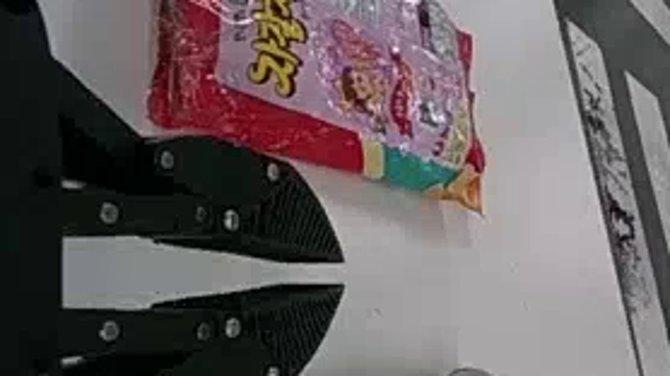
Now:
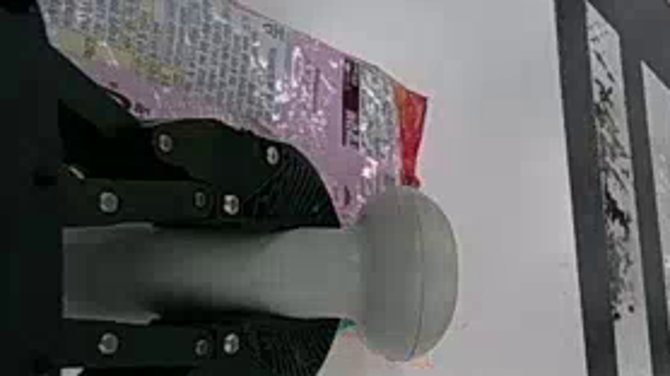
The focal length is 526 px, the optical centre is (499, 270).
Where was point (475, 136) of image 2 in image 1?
[505, 81]
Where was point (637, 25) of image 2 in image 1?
[617, 39]
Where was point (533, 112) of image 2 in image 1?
[547, 69]
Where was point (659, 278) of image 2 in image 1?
[669, 275]
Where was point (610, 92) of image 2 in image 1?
[599, 101]
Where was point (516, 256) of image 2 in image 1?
[549, 179]
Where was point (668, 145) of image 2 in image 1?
[660, 147]
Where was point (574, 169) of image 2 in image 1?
hidden
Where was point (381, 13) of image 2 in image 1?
out of view
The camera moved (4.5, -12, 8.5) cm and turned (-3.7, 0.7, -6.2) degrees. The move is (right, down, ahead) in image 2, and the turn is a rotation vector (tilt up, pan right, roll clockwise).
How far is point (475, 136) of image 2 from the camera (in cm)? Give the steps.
Same point in image 1: (505, 81)
Lens distortion: small
With the camera's turn undone = (505, 81) rotated by (3.7, -0.7, 6.2) degrees = (521, 43)
Disparity in y = 43 - 136 = -93 px
Pixels from centre = 43 - 270 = -227 px
Depth = (focal length × move down - pixels from centre × move ahead) / disparity = (526 × (-12) - (-227) × 8.5) / (-93) = (-6312 - (-1929.5)) / (-93) = -4382.5 / (-93) = 47.1 cm
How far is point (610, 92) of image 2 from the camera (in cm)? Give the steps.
Same point in image 1: (599, 101)
Lens distortion: small
With the camera's turn undone = (599, 101) rotated by (3.7, -0.7, 6.2) degrees = (614, 75)
Disparity in y = 75 - 92 = -17 px
Pixels from centre = 75 - 270 = -195 px
Depth = (focal length × move down - pixels from centre × move ahead) / disparity = (526 × (-12) - (-195) × 8.5) / (-17) = (-6312 - (-1657.5)) / (-17) = -4654.5 / (-17) = 273.8 cm
